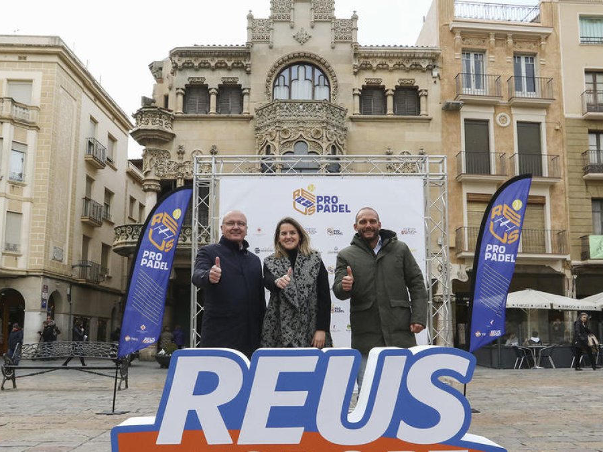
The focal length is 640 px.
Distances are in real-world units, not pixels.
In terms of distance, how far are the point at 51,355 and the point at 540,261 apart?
19.0 meters

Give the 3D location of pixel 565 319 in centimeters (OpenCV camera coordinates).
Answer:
(1075, 380, 2599)

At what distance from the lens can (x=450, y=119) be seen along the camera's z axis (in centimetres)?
2611

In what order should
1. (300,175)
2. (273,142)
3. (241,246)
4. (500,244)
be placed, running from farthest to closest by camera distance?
(273,142), (300,175), (500,244), (241,246)

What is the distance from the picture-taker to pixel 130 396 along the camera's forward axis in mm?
11220

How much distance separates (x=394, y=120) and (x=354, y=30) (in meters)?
3.91

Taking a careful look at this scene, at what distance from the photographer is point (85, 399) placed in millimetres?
10926

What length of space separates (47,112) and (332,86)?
1210 centimetres

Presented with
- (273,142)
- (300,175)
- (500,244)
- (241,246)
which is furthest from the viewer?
(273,142)

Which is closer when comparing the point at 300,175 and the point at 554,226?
the point at 300,175

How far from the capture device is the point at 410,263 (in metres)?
5.70

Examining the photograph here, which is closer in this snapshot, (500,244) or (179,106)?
(500,244)

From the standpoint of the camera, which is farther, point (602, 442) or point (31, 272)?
point (31, 272)

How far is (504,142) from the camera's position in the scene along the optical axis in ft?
86.5

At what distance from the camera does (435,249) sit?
2337 cm

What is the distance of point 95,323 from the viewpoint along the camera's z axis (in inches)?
1231

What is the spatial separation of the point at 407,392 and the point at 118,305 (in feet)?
106

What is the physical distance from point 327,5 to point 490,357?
15.0 m

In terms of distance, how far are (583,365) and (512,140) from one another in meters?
9.92

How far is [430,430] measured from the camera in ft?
13.3

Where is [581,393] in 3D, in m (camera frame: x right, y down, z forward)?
(5.12, 3.06, 11.63)

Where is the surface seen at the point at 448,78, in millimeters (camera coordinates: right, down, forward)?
(6064, -6078, 26233)

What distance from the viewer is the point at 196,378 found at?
3.98m
